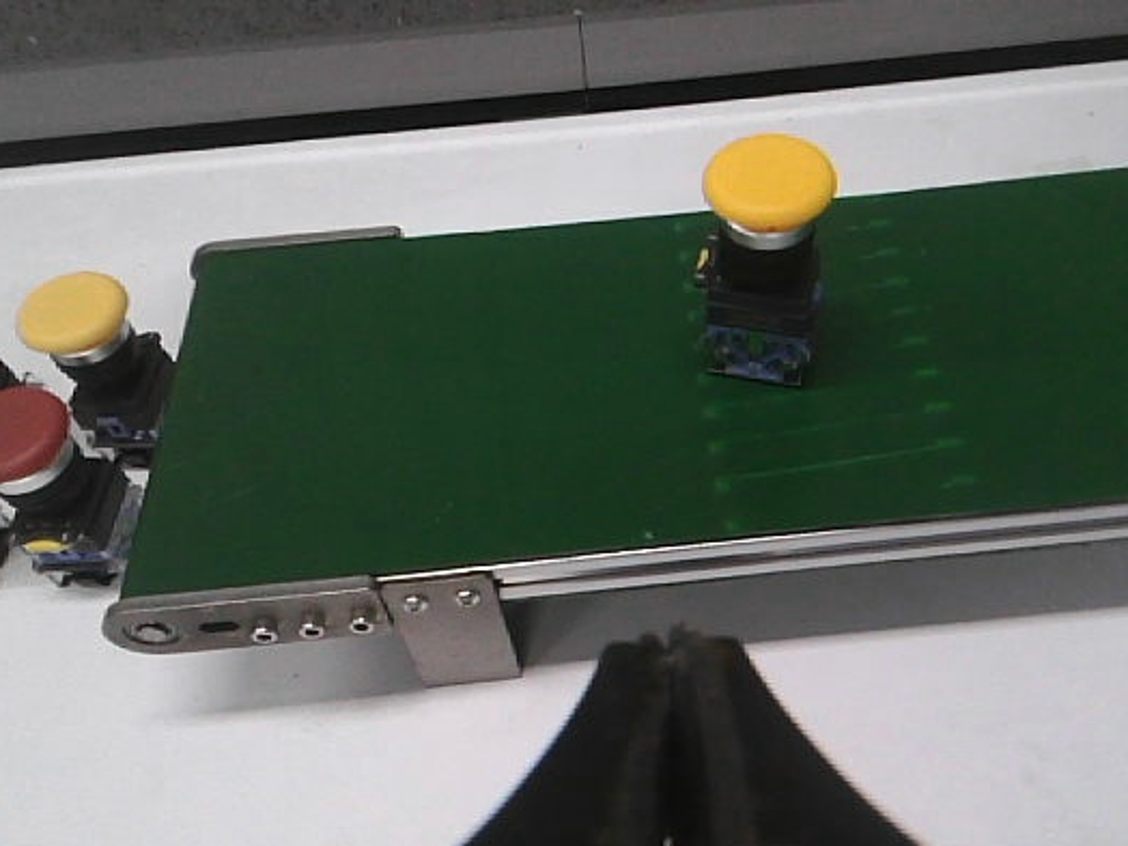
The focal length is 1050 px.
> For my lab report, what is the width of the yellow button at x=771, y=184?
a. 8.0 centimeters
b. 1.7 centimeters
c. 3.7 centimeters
c. 3.7 centimeters
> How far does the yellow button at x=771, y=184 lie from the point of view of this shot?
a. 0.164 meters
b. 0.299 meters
b. 0.299 meters
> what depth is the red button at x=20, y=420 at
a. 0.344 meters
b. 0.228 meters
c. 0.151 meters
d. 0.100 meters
a. 0.344 meters
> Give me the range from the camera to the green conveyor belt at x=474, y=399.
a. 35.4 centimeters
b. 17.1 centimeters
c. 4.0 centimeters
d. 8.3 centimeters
a. 35.4 centimeters
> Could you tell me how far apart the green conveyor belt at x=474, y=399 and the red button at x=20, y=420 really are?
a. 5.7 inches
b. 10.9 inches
a. 5.7 inches
